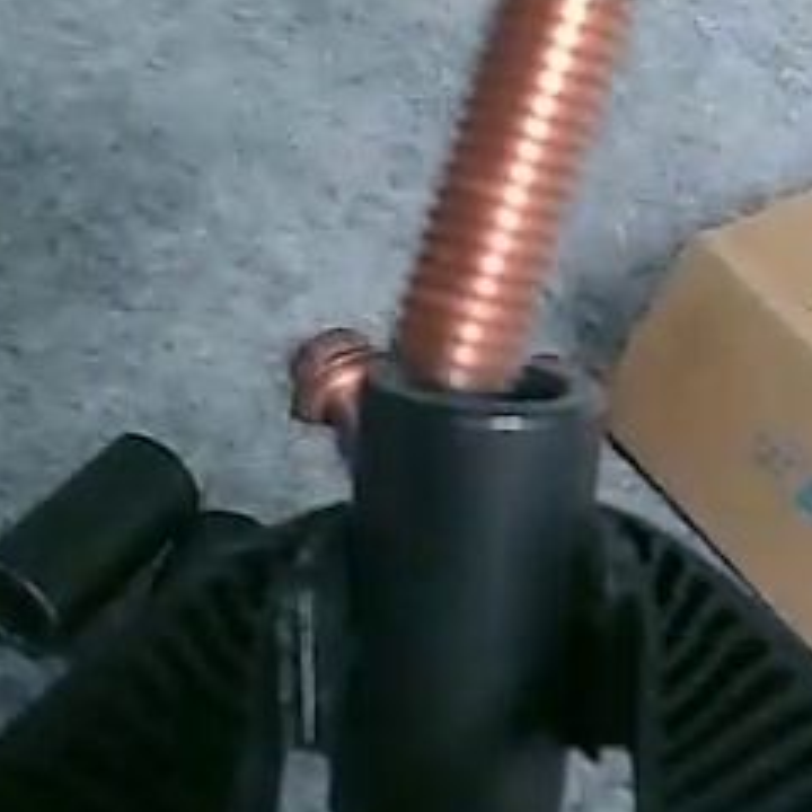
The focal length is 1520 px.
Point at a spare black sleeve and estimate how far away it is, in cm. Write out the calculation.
Pixel: (82, 546)
Edge pixels: (42, 502), (128, 588)
Apparent size = √((128 − 42)² + (588 − 502)²) = 122 px
Actual size ≈ 1.8 cm
Depth = focal length × actual size / apparent size = 1520 × 1.8 / 122 = 22.4 cm
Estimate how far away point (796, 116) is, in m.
0.43
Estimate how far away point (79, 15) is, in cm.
34.3
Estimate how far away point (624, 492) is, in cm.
29.5
